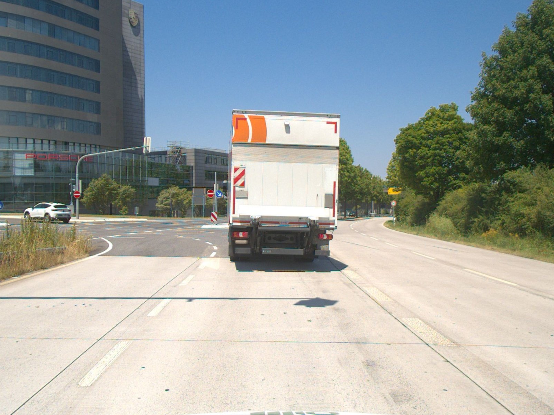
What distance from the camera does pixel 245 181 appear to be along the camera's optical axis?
12.7m

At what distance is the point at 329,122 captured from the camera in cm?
1283

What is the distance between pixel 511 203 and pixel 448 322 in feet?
81.4

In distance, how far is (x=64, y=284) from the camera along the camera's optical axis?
10.5m

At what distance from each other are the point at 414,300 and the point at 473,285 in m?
2.92

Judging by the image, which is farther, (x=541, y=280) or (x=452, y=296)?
(x=541, y=280)

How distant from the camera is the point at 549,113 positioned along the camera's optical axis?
3109cm

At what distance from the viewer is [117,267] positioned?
13720mm

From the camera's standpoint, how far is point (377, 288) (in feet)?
35.5

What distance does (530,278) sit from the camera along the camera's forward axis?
13.5 m

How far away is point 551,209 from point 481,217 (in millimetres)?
9290

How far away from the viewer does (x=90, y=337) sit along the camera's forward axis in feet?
21.3

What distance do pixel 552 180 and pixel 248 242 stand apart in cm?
2090

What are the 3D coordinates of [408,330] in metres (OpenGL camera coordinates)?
(1.66, -1.49, -7.11)

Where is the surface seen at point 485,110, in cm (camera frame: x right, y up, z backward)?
(1212, 536, -3266)

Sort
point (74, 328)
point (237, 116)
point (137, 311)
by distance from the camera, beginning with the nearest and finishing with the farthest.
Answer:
point (74, 328), point (137, 311), point (237, 116)

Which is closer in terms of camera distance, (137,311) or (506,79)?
(137,311)

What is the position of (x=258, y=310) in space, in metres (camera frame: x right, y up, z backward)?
(-0.27, -1.47, -8.35)

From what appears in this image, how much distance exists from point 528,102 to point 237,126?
24.5 m

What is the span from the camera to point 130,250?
1888 centimetres

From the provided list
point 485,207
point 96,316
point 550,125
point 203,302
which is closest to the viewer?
point 96,316

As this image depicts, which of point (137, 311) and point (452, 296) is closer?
point (137, 311)

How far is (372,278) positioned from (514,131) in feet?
79.0
